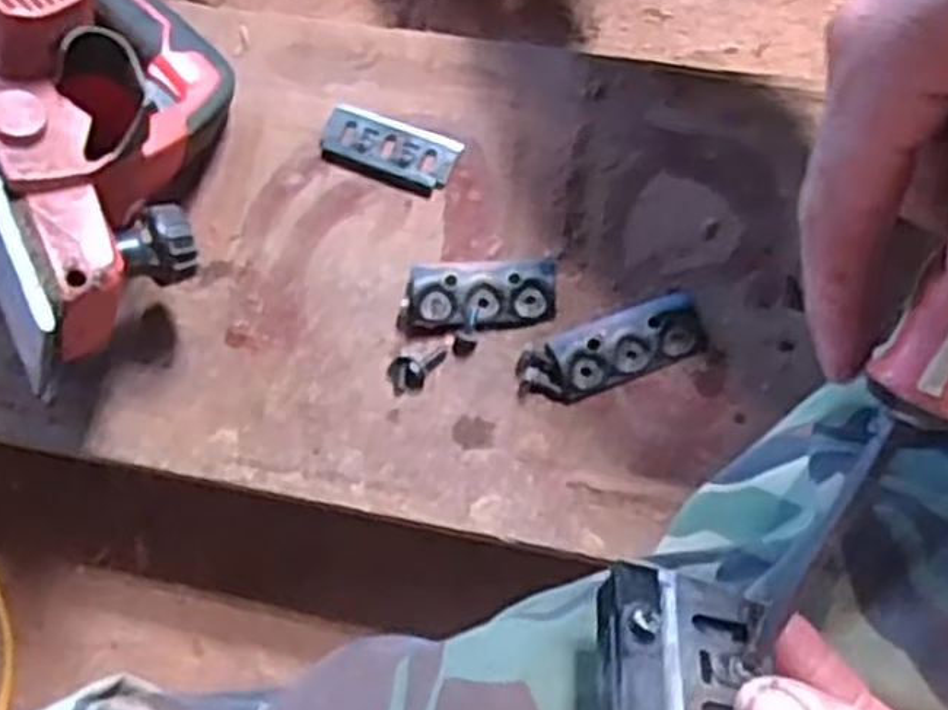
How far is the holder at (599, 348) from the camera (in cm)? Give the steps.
Endpoints: (518, 386), (701, 317)
Physical size ≈ 10.7 cm
Size in pixels = √((701 − 518)² + (386 − 317)²) = 196 px
Focal length ≈ 1070 px
Depth = focal length × physical size / size in pixels = 1070 × 10.7 / 196 = 58.4 cm
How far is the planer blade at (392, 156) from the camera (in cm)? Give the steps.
Endpoints: (324, 125), (452, 172)
Physical size ≈ 8.0 cm
Size in pixels = √((452 − 324)² + (172 − 125)²) = 136 px
Depth = focal length × physical size / size in pixels = 1070 × 8.0 / 136 = 62.9 cm
